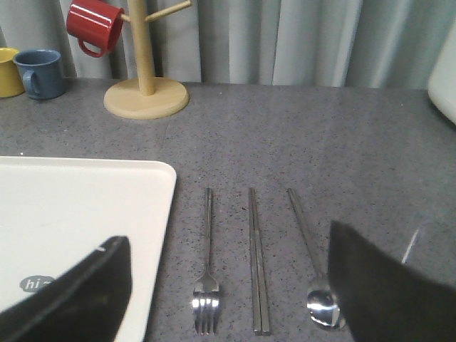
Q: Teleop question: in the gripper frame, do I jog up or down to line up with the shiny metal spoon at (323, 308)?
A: In the end effector's frame, the vertical direction toward the shiny metal spoon at (323, 308) is down.
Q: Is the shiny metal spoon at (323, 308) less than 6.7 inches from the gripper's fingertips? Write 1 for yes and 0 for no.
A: 0
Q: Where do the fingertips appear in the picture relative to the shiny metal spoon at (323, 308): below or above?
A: The fingertips appear above the shiny metal spoon at (323, 308) in the picture.
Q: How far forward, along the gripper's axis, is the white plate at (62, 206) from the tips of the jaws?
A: The white plate at (62, 206) lies ahead of the gripper tips, along the gripper axis, by 271 millimeters.
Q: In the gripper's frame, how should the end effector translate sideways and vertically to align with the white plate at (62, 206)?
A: To center the white plate at (62, 206) on the tool axis, the gripper moves 197 millimeters to the left and 122 millimeters down.
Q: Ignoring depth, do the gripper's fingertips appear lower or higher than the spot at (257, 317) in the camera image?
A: The gripper's fingertips are higher in the camera image.
